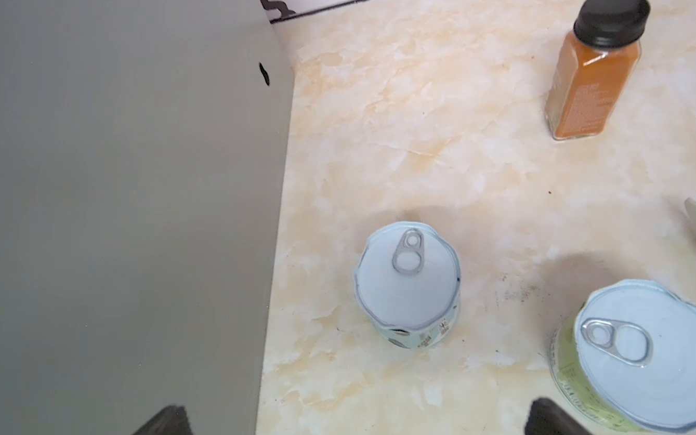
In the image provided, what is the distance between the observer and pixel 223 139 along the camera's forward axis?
281mm

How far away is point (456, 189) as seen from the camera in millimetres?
327

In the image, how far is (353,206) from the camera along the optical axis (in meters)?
0.348

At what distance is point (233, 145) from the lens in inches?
11.64

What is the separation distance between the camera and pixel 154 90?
214 millimetres

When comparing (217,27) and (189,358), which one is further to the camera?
(217,27)

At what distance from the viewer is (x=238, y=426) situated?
25.6cm

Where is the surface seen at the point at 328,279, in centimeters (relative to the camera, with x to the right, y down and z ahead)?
(-1.8, 5.3, 32.0)

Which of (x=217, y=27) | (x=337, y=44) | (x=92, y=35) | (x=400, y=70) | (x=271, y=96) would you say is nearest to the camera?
(x=92, y=35)

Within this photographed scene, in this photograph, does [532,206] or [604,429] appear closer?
[604,429]

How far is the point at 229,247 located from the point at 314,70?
0.276 m

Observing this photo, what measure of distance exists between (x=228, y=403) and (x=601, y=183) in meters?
0.340

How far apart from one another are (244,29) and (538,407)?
36.1 centimetres

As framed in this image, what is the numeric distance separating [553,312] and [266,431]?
23.8cm

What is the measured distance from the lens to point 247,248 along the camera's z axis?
0.297 m

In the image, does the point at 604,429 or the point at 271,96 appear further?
the point at 271,96

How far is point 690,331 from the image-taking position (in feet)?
0.607

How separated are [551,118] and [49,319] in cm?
37.4

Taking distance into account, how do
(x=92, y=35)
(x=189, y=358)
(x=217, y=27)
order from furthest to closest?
1. (x=217, y=27)
2. (x=189, y=358)
3. (x=92, y=35)

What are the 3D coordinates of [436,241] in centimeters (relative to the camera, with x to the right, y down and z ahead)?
(6.3, 1.6, 24.5)

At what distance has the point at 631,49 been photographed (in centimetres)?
24.1

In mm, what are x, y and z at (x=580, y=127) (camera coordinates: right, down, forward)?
(206, -74, 304)
